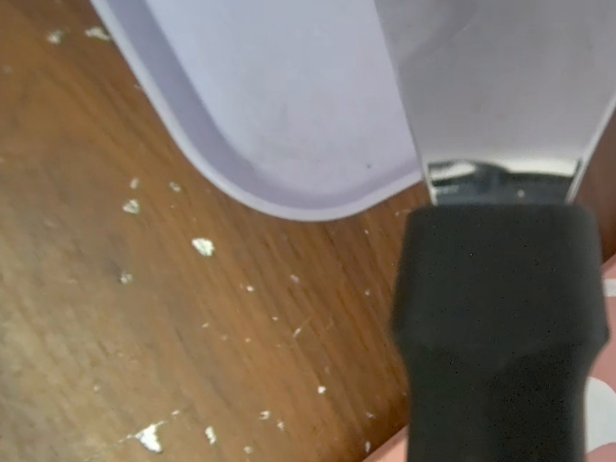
How far is the point at (356,363) from the point at (174,46)? In cm, please. Digits only. Answer: 10.4
Range to the point at (324,170)? In cm, please. Digits only. Answer: 16.6
Tell me the distance from the camera to the point at (174,46). In cm, please. Digits only. Answer: 15.8
Find the depth of the point at (352,90). In cm, please. Digits only. Answer: 16.7
What's the distance to the point at (356,363) from the camera position? In cm, please. Digits only. Answer: 17.1
What is the Euclidean distance between the point at (332,448) and the point at (190,234)? In cm, please. Digits only. Answer: 8.2
